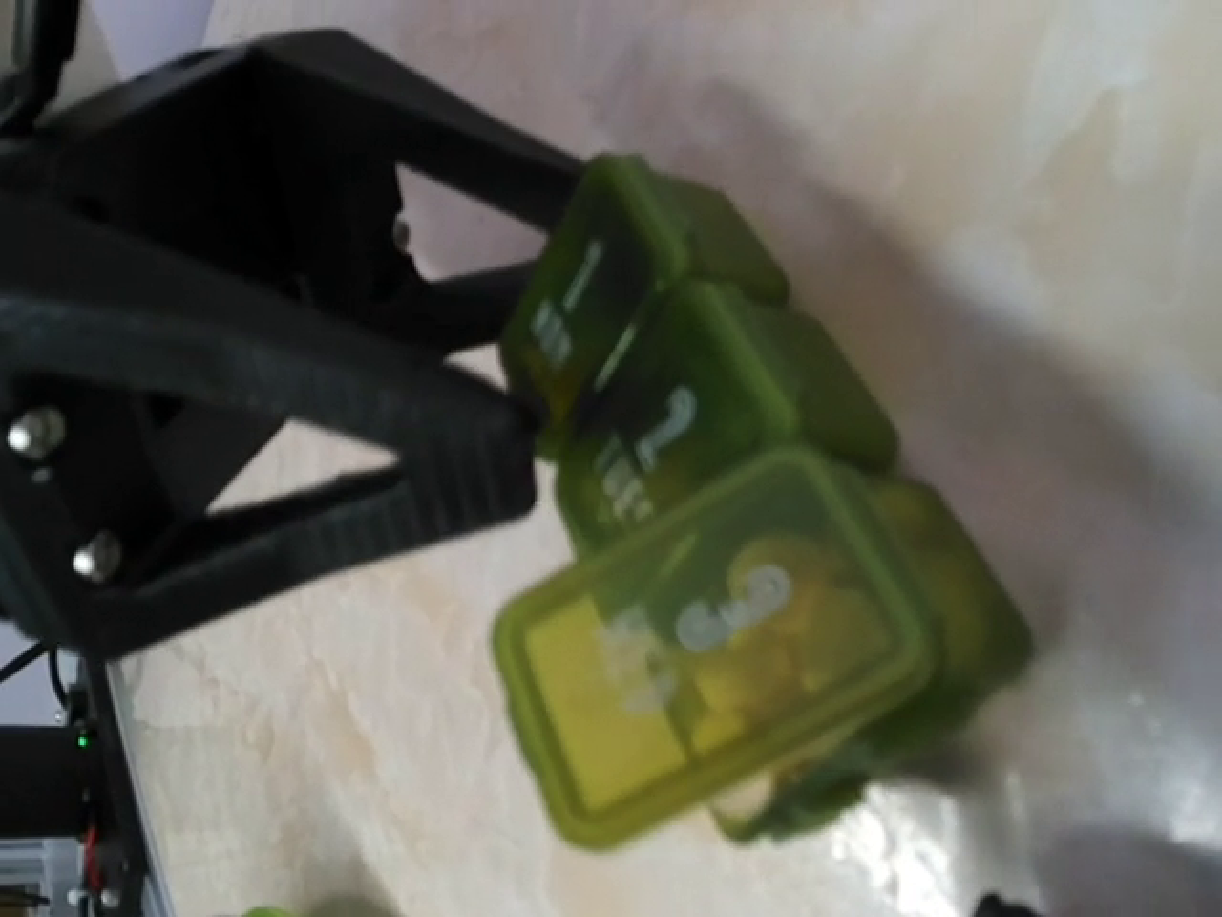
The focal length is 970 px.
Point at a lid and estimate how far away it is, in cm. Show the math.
Location: (749, 625)
Edge pixels: (519, 737), (890, 552)
Span in the image = sqrt((890 - 519)**2 + (737 - 552)**2) = 415 px
Actual span ~ 4.1 cm
Distance = focal length * actual span / span in the image = 970 * 4.1 / 415 = 9.6 cm
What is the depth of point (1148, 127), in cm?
9.6
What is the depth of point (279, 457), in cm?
30.7
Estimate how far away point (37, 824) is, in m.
0.452
